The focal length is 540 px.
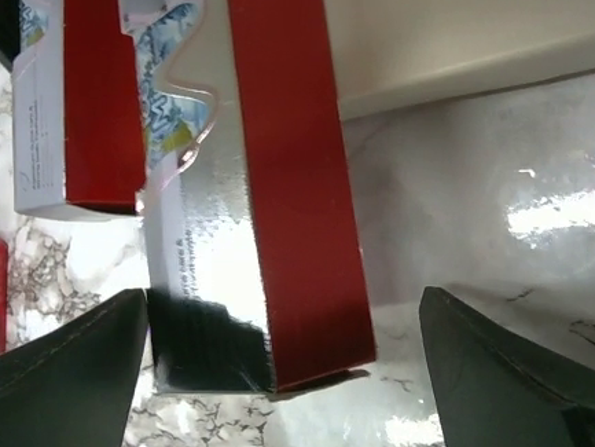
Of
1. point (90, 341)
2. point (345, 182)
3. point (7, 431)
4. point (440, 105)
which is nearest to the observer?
point (7, 431)

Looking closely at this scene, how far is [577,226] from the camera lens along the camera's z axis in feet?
0.451

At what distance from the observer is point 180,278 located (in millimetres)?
133

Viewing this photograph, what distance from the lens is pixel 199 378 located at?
12.8 centimetres

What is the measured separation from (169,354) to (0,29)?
0.184 m

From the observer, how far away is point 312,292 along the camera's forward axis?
0.120 metres

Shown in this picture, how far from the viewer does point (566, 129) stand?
13.8cm

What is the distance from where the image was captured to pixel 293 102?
127 mm

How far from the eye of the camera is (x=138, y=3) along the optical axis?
0.494ft

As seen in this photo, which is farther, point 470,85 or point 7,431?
point 470,85

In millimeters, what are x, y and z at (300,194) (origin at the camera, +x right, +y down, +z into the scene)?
(1, -7, 123)

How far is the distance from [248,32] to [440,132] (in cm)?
6.9

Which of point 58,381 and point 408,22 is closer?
point 58,381

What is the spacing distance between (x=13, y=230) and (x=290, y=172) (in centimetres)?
35.8

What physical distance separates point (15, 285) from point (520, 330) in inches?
14.95

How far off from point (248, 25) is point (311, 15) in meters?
0.020

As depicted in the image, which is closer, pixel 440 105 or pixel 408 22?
pixel 408 22

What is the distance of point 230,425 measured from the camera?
0.780ft

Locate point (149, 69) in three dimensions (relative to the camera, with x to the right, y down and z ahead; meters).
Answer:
(-0.040, -0.042, 0.146)

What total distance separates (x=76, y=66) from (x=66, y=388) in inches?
4.82

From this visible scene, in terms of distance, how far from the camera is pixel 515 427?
82mm

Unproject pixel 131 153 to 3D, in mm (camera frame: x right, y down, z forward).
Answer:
(-59, -25, 193)

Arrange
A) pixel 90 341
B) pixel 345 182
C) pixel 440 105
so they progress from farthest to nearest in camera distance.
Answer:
pixel 440 105, pixel 345 182, pixel 90 341
